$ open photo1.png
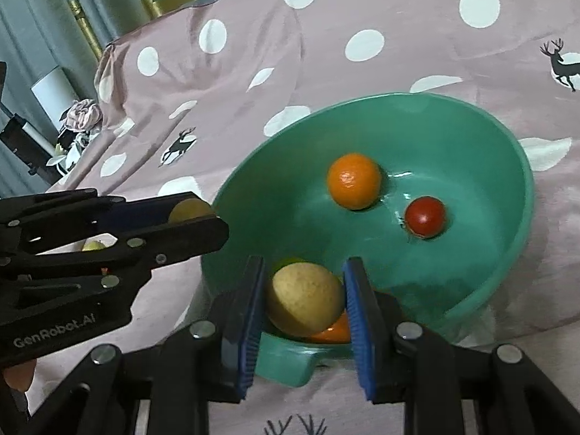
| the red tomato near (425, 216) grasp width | 3.1cm |
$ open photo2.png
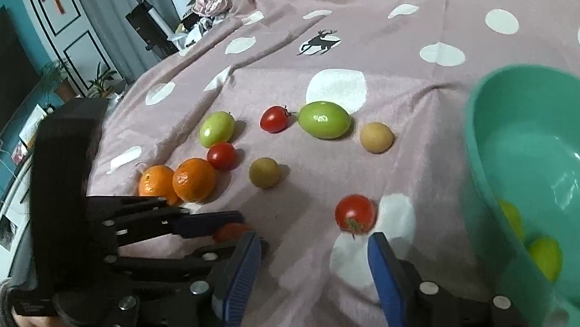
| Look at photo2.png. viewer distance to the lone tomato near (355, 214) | 16.6cm |
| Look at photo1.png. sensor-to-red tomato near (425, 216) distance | 22.3cm |
